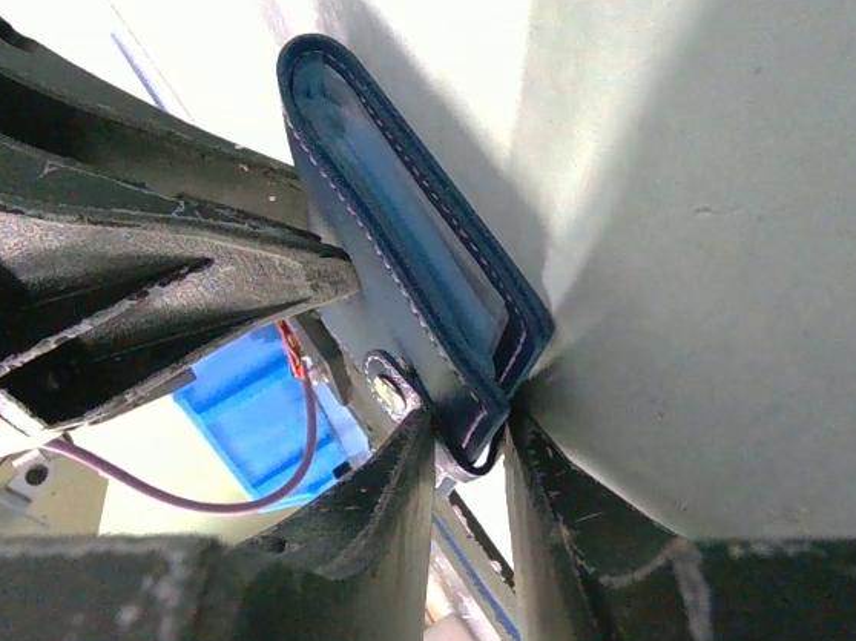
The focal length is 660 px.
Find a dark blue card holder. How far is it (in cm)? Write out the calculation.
Position in the image: (445, 308)
Edges: (286, 120), (507, 407)
Apparent size = √((507 - 286)² + (407 - 120)²) = 362 px
Actual size ≈ 6.8 cm
Distance = focal length × actual size / apparent size = 660 × 6.8 / 362 = 12.4 cm
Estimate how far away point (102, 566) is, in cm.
3.3
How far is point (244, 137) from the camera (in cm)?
26.7
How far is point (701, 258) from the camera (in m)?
0.07
